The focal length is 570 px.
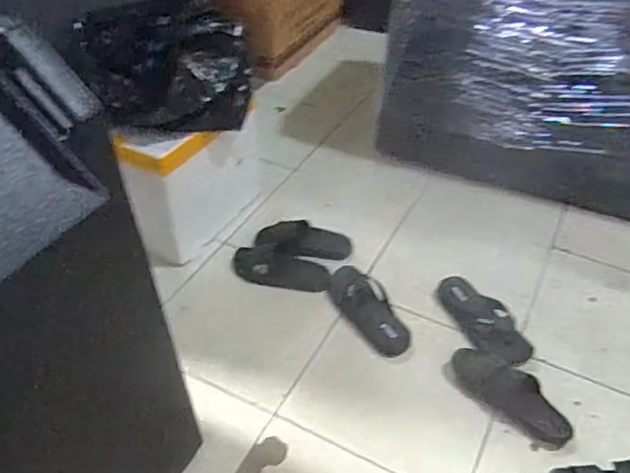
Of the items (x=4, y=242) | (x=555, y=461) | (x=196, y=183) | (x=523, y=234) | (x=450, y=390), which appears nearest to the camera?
(x=4, y=242)

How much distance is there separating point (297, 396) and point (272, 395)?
5.9cm

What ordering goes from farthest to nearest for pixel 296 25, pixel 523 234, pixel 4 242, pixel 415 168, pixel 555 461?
pixel 296 25 → pixel 415 168 → pixel 523 234 → pixel 555 461 → pixel 4 242

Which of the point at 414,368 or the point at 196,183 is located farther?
the point at 196,183

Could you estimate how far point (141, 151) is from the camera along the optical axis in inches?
48.24

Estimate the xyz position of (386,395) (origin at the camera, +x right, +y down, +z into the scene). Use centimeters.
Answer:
(15.3, 34.0, 119.8)

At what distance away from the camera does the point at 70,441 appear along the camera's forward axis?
70.5cm

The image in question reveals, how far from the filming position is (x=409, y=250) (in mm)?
1522

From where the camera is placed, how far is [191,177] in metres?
1.387

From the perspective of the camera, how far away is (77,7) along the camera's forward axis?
1.581 m

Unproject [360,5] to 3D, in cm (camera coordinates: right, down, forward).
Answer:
(21.3, -108.0, 270.7)

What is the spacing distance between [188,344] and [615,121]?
4.071 ft

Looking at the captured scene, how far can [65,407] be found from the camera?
68.8cm

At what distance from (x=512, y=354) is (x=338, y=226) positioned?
57.4 centimetres

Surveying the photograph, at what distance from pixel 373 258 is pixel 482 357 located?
39.0cm

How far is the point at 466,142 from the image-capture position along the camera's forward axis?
173.0cm

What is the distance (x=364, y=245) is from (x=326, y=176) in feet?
1.148

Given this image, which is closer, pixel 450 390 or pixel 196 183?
pixel 450 390

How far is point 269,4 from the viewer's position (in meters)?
2.112

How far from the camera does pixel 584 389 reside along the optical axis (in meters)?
1.175

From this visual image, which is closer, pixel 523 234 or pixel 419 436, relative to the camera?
pixel 419 436

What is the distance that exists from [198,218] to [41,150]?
2.742ft

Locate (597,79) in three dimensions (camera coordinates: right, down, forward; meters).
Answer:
(0.729, -0.403, 1.486)
